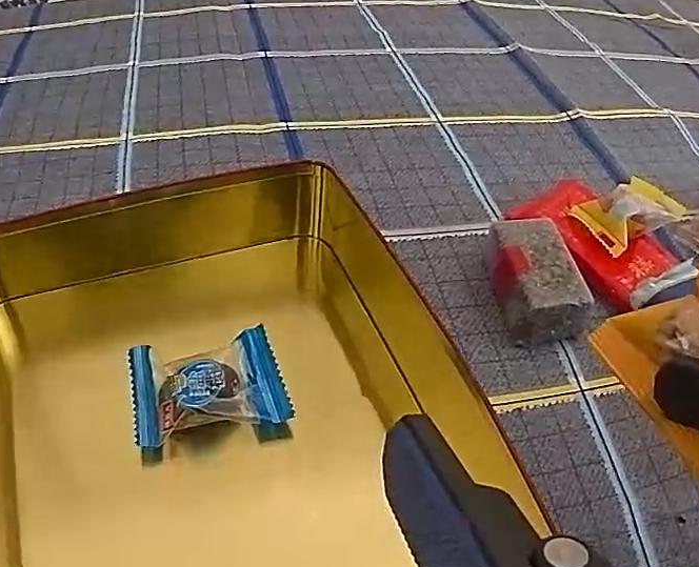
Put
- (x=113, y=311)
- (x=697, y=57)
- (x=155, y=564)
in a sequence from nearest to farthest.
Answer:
(x=155, y=564), (x=113, y=311), (x=697, y=57)

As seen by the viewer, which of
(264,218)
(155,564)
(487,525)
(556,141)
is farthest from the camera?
(556,141)

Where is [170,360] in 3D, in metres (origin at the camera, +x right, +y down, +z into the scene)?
(-0.077, 0.034, 0.273)

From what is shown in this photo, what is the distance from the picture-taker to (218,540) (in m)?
0.221

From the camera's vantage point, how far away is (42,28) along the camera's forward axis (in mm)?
516

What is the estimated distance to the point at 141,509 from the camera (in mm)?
225

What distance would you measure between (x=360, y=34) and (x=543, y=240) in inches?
11.63

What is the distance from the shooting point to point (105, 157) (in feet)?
1.230

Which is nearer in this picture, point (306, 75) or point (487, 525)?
point (487, 525)

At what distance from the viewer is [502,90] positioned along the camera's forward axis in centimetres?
47.1

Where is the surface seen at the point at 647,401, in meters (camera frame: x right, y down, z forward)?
(0.085, 0.032, 0.165)

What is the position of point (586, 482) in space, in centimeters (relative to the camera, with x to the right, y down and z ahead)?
(10.3, 8.1, 25.1)

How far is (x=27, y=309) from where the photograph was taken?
0.925ft

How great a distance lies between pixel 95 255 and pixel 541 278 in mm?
210

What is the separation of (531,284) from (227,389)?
0.144 metres

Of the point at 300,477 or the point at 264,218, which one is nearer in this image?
the point at 300,477

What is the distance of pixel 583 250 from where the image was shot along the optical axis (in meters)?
0.332

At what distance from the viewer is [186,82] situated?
0.449 metres

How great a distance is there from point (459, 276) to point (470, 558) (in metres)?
0.248

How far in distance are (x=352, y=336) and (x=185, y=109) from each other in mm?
220

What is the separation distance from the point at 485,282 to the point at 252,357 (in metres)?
0.132

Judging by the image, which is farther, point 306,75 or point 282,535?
point 306,75

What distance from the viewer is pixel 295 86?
0.451 m
